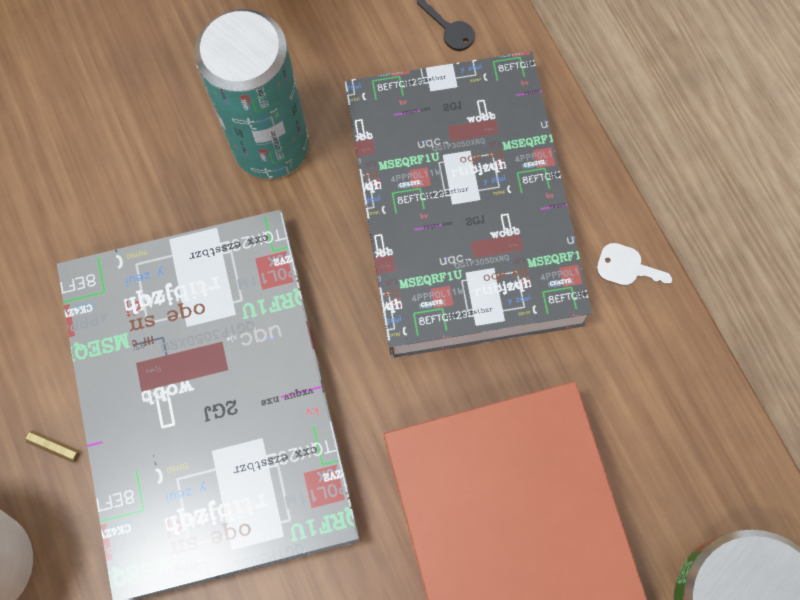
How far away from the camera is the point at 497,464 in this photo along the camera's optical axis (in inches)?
24.57

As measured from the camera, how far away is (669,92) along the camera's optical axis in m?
1.430

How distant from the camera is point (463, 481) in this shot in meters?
0.622

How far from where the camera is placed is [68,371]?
68.7 centimetres

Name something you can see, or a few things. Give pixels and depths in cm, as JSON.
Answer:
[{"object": "can", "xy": [253, 91], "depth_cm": 60.1}, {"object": "key", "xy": [452, 29], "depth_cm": 75.0}]

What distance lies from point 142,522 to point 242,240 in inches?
7.34

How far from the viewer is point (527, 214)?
0.680 m

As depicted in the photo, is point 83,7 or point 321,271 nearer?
point 321,271

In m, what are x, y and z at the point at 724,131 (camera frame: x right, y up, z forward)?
(0.434, 0.225, 1.412)

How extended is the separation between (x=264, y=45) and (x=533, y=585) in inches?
13.56

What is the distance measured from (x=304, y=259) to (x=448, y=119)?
0.134 metres

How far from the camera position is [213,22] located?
0.607 meters

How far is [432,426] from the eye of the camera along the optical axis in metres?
0.631

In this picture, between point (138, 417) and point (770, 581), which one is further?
point (138, 417)

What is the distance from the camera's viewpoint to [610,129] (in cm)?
141.6

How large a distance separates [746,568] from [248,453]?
0.300 m

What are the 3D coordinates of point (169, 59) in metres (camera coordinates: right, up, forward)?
(-0.164, 0.171, 0.751)

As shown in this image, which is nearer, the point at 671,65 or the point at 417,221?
the point at 417,221
